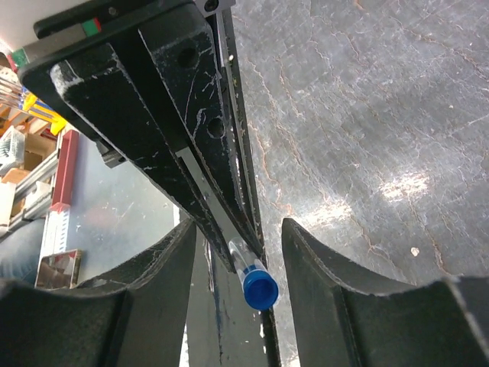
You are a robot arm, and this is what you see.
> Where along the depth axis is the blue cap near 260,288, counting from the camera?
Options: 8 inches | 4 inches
4 inches
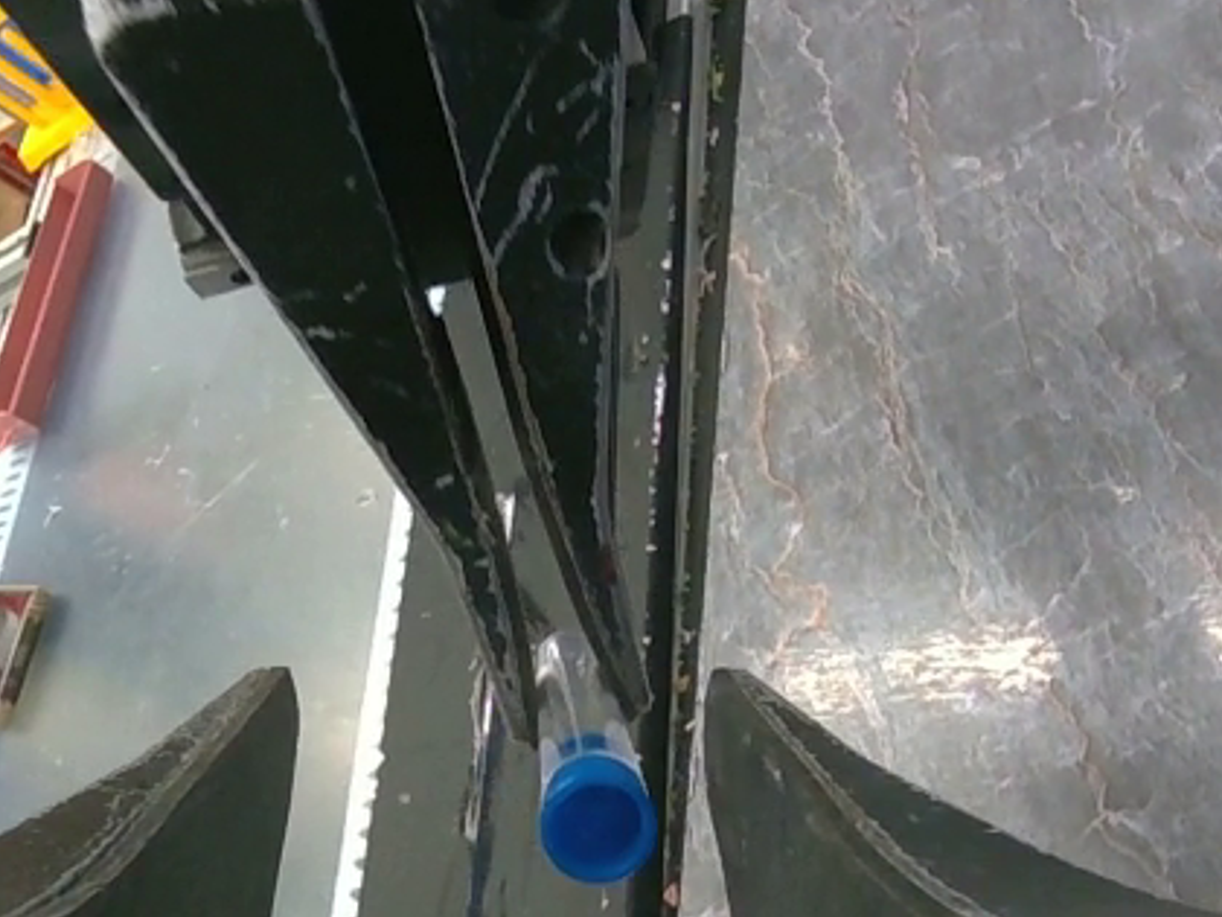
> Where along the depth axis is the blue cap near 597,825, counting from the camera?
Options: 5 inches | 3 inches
5 inches
